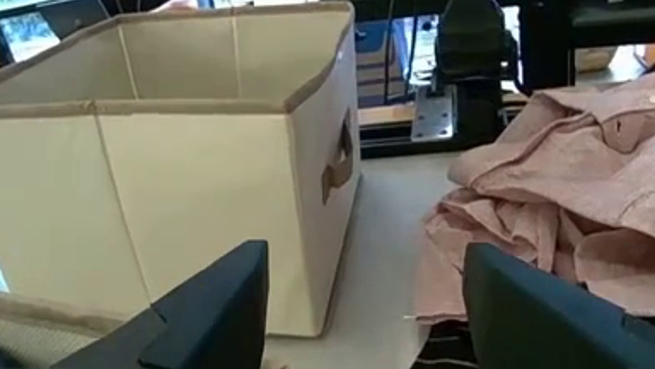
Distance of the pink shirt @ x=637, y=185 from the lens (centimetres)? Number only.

41.2

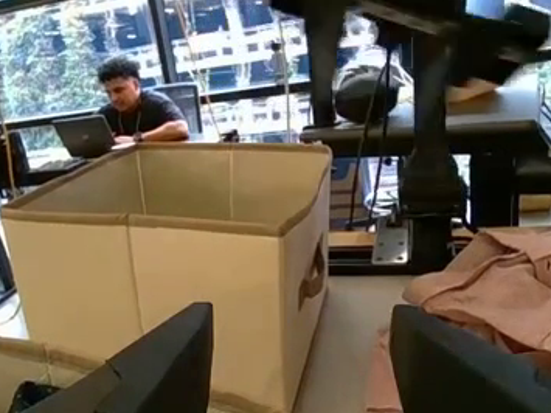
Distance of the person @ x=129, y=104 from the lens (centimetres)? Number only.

282.3

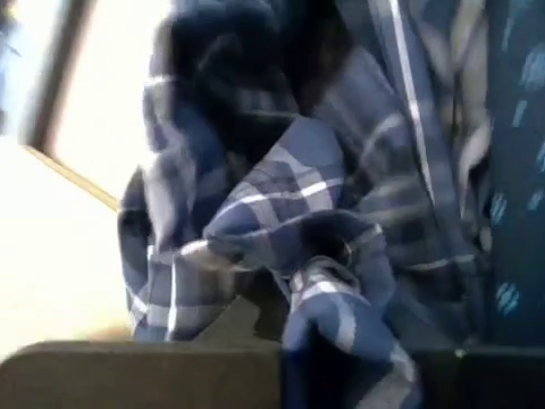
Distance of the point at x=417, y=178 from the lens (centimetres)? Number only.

12.7

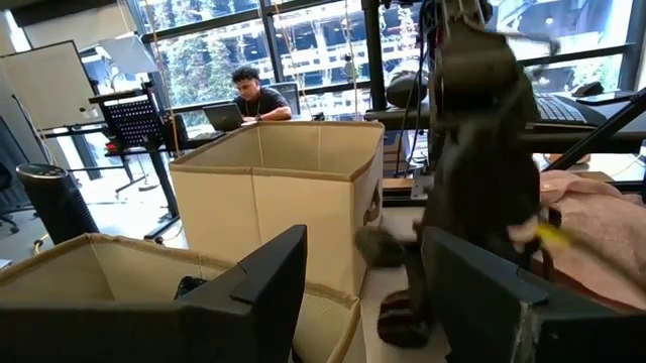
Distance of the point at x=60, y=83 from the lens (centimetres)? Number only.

347.6

